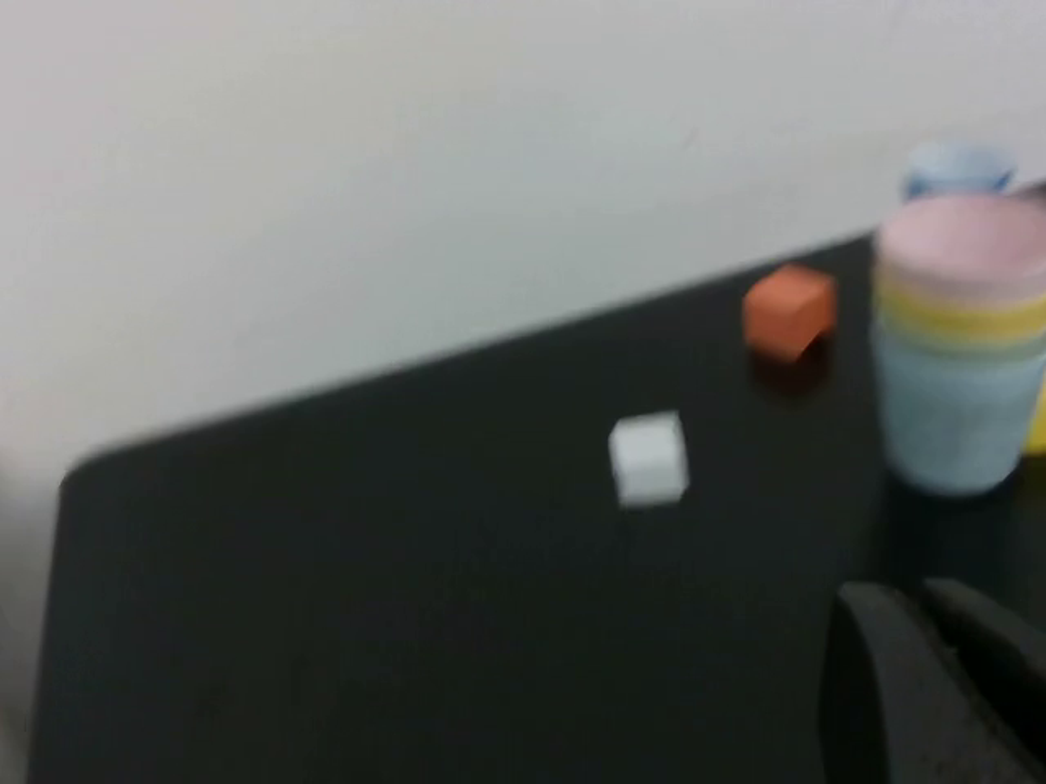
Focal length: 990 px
In the real world, how wide is the orange cube? -> Approximately 5.8 cm.
